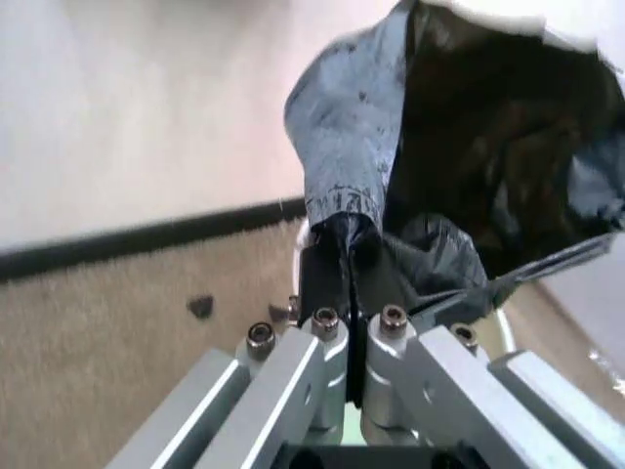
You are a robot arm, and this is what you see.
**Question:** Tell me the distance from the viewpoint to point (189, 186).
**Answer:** ~58.6 centimeters.

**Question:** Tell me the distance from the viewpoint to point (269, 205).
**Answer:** ~72.1 centimeters.

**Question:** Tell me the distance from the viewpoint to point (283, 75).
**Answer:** ~55.7 centimeters.

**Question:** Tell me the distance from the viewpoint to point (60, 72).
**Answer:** ~39.4 centimeters.

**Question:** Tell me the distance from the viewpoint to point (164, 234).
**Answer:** ~61.4 centimeters.

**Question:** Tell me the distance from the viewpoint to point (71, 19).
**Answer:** ~37.1 centimeters.

